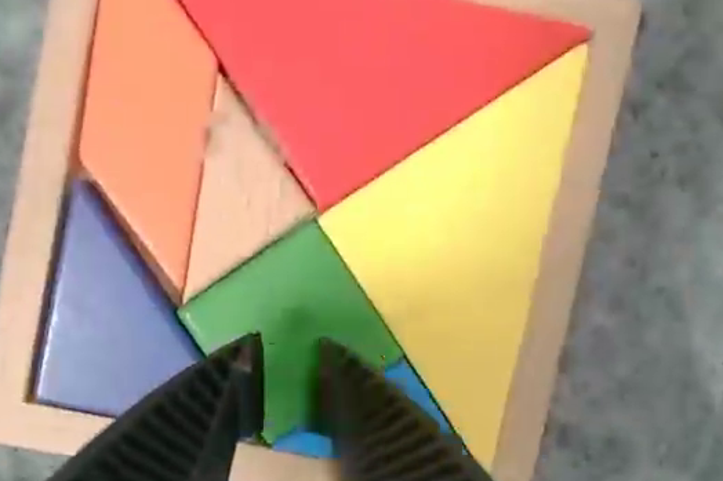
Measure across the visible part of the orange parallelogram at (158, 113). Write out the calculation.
Actual size ≈ 2.7 cm
Endpoints: (84, 103), (207, 121)
Size in the image = √((207 - 84)² + (121 - 103)²) = 124 px
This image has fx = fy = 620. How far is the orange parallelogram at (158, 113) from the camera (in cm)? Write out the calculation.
Depth = focal length × actual size / size in the image = 620 × 2.7 / 124 = 13.5 cm
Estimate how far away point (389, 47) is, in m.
0.138
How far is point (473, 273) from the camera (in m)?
0.140
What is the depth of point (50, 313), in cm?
14.0
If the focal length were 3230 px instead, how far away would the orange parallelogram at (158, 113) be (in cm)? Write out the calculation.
Depth = focal length × actual size / size in the image = 3230 × 2.7 / 124 = 70.3 cm
